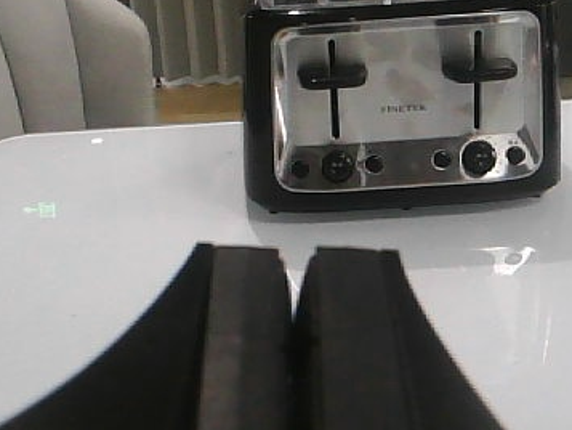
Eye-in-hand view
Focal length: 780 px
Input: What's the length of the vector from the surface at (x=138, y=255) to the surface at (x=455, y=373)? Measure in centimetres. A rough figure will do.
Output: 55 centimetres
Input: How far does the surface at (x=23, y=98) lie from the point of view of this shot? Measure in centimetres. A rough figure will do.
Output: 157 centimetres
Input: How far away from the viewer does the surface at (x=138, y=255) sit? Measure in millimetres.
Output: 622 millimetres
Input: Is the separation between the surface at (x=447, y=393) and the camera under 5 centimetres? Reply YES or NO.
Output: NO
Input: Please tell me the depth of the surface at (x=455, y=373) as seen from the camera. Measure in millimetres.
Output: 90 millimetres
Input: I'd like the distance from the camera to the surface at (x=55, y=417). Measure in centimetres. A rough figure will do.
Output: 8 centimetres
